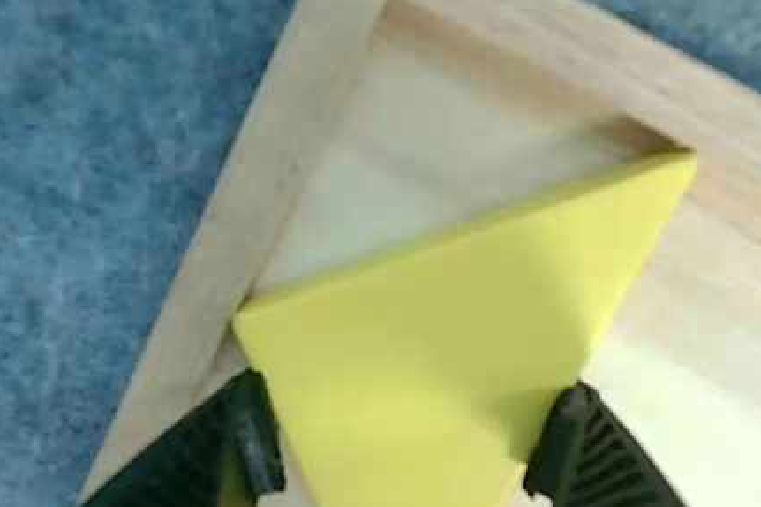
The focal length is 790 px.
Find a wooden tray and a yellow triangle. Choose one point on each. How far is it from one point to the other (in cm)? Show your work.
Wooden tray: pixel (306, 73), depth ≈ 10.3 cm
Yellow triangle: pixel (456, 355), depth ≈ 11.0 cm
Offset in the image plane ≈ 4.3 cm
Depth offset = 11.0 - 10.3 = 0.7 cm
Total distance = √(offset in the image plane² + depth offset²) = √(4.3² + 0.7²) = 4.4 cm
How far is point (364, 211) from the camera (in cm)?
11.4
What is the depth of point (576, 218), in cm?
10.8
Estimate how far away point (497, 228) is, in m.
0.109
